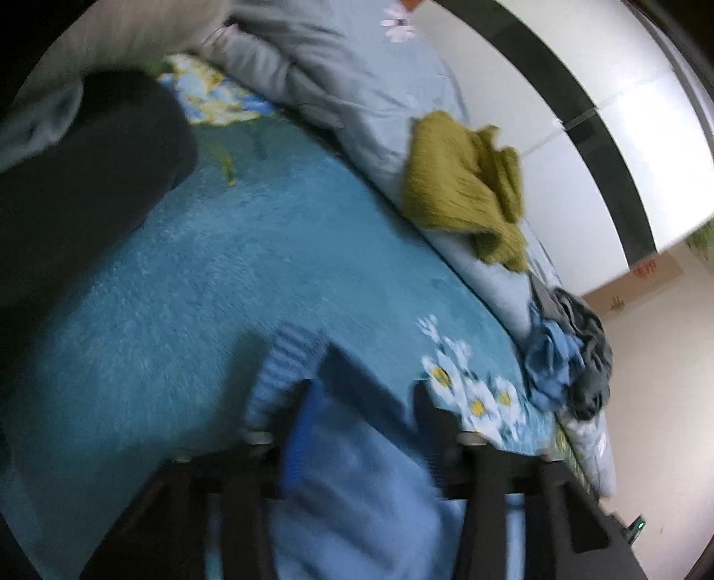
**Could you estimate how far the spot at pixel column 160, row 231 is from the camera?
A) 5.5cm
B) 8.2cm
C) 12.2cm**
C)

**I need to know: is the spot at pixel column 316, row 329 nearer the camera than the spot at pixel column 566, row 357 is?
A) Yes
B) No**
A)

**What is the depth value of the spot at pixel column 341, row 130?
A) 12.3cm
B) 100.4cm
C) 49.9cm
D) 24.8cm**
D)

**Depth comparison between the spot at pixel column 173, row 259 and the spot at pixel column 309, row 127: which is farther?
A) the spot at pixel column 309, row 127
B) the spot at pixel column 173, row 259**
A)

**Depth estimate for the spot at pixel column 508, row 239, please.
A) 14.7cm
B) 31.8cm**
B)

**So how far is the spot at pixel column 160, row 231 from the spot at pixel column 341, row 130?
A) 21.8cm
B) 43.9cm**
A)

